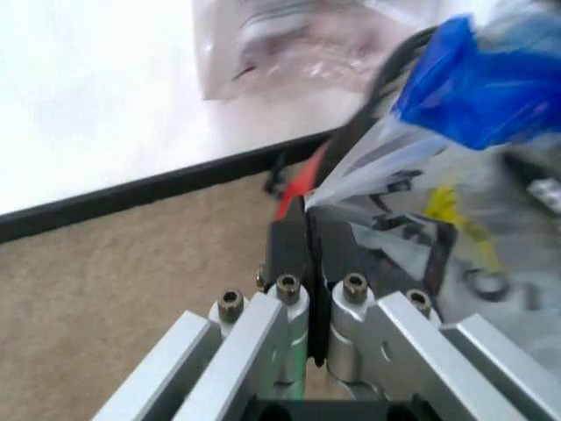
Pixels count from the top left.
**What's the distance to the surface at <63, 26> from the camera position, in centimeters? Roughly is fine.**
35

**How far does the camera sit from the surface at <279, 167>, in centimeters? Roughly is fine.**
61

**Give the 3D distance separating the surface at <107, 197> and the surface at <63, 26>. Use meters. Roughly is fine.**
0.24

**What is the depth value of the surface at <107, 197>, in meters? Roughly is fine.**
0.53

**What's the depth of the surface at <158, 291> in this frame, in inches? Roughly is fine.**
20

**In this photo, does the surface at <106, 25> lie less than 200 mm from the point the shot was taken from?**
No.

